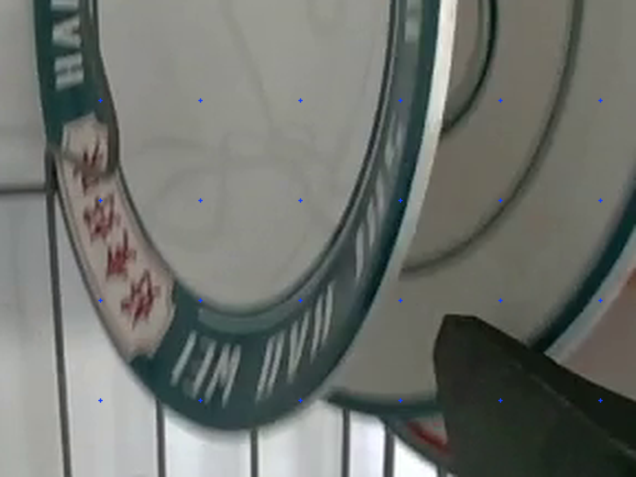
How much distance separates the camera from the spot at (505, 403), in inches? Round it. 5in
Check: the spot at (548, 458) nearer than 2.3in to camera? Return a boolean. false
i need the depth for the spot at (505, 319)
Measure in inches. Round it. 6in
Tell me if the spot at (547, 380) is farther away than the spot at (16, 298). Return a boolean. false
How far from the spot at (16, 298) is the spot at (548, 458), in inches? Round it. 8in
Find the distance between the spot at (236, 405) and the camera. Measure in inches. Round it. 7in
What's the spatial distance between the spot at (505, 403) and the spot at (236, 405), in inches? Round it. 3in
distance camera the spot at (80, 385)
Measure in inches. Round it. 11in
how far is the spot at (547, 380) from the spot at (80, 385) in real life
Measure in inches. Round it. 8in
